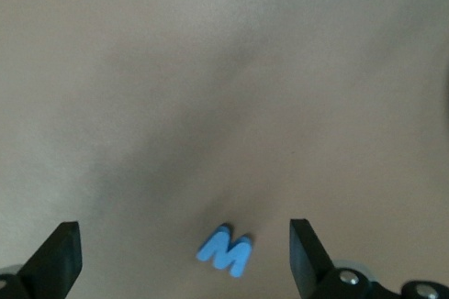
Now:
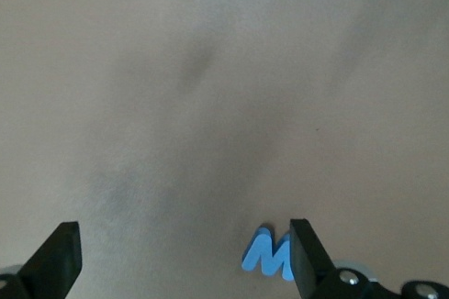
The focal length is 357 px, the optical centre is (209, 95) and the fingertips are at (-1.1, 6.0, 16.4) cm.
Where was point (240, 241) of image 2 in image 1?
[200, 234]
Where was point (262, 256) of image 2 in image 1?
[217, 251]
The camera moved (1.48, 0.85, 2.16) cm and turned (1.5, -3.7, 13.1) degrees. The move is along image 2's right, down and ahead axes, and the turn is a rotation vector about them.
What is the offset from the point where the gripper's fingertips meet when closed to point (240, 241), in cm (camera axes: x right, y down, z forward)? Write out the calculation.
Match in image 1: (200, 234)
Lens distortion: small
Without the rotation = (200, 234) rotated by (-1.5, 3.7, -13.1) degrees = (256, 241)
Parallax in x = 256 − 240 = 16 px
Pixels from centre = 256 − 209 = 47 px
Depth = (focal length × move right − pixels from centre × move ahead) ÷ parallax = (357 × 1.48 − 47 × 2.16) ÷ 16 = (528.36 − 101.52) ÷ 16 = 426.84 ÷ 16 = 26.7 cm
Right of the camera = (x − centre x) × depth ÷ focal length = (240 − 209) × 26.7 ÷ 357 = 2.3 cm
Down from the camera = (y − centre y) × depth ÷ focal length = (241 − 95) × 26.7 ÷ 357 = 10.9 cm
Offset = (right, down, depth) − fingertips = (2.3, 10.9, 26.7) − (-1.1, 6.0, 16.4) = (3.4, 4.9, 10.3) cm
If I closed now, would that point be between the fingertips? no
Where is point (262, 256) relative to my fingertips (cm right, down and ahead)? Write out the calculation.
Match in image 1: (217, 251)
Lens distortion: small
Without the rotation = (217, 251) rotated by (-1.5, 3.7, -13.1) degrees = (277, 255)
Parallax in x = 277 − 262 = 15 px
Pixels from centre = 277 − 209 = 68 px
Depth = (focal length × move right − pixels from centre × move ahead) ÷ parallax = (357 × 1.48 − 68 × 2.16) ÷ 15 = (528.36 − 146.88) ÷ 15 = 381.48 ÷ 15 = 25.4 cm
Right of the camera = (x − centre x) × depth ÷ focal length = (262 − 209) × 25.4 ÷ 357 = 3.8 cm
Down from the camera = (y − centre y) × depth ÷ focal length = (256 − 95) × 25.4 ÷ 357 = 11.5 cm
Offset = (right, down, depth) − fingertips = (3.8, 11.5, 25.4) − (-1.1, 6.0, 16.4) = (4.9, 5.5, 9.0) cm
If I closed now, would that point be between the fingertips? no
